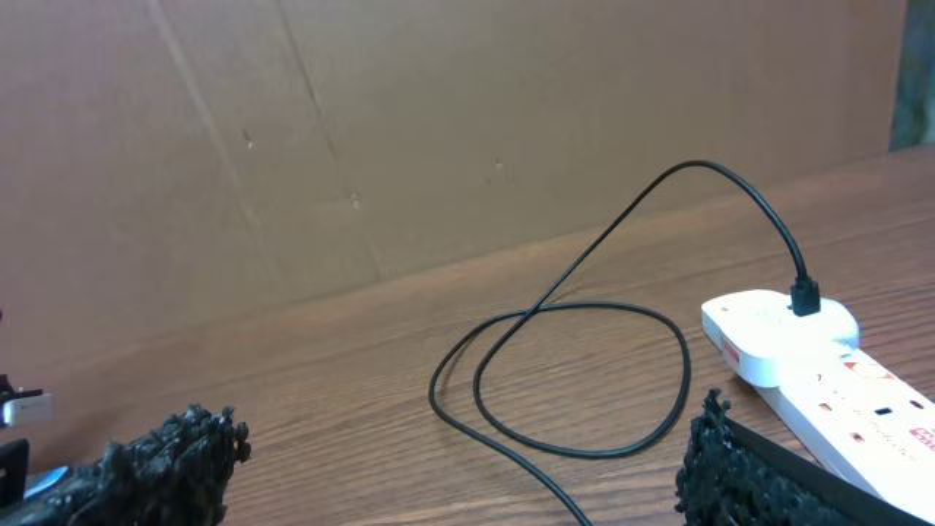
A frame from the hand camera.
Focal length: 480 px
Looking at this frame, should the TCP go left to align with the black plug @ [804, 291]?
No

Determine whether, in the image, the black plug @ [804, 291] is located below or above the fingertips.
Above

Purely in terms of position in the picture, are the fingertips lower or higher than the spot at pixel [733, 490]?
Higher

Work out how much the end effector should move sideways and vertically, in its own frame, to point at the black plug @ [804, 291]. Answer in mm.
Right: 226 millimeters, down: 78 millimeters

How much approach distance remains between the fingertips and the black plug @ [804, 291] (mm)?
208 millimeters

